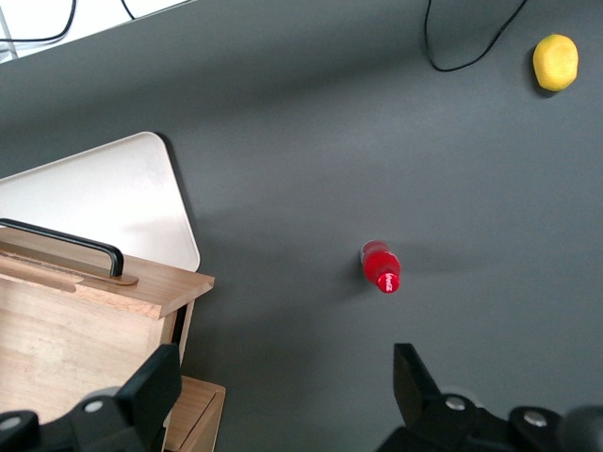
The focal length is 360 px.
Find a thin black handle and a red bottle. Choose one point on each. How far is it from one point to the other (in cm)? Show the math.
Thin black handle: pixel (114, 253), depth ≈ 39.0 cm
Red bottle: pixel (380, 263), depth ≈ 49.2 cm
Offset in the image plane ≈ 30.8 cm
Depth offset = 49.2 - 39.0 = 10.2 cm
Total distance = sqrt(offset in the image plane^2 + depth offset^2) = sqrt(30.8^2 + 10.2^2) = 32.4 cm
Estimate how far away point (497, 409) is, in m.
0.641
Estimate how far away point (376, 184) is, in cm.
61.5
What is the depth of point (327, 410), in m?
0.668
